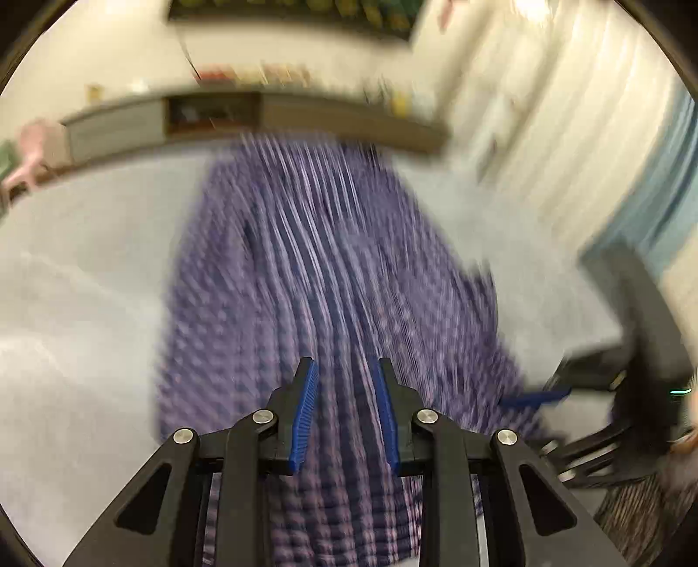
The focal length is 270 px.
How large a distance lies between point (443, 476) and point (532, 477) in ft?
0.095

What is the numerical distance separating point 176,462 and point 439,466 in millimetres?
71

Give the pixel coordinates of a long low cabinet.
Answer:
(244, 116)

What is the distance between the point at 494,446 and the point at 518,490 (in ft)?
0.062

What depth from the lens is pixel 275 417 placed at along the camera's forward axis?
0.257 feet

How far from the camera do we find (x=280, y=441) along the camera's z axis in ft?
0.232

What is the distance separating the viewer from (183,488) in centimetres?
4.5

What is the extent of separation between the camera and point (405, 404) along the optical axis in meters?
0.088

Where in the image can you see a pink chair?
(37, 144)

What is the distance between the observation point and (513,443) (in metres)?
0.061

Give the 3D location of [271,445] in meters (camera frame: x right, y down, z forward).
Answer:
(-0.022, 0.044, 0.069)

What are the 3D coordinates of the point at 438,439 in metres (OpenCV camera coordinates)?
(0.027, 0.042, 0.067)

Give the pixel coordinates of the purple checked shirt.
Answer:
[323,271]

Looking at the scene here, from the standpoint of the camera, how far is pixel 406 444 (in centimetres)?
7.1

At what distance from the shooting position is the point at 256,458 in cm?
6.0

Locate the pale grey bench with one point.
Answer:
[83, 305]

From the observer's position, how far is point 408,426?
0.254ft
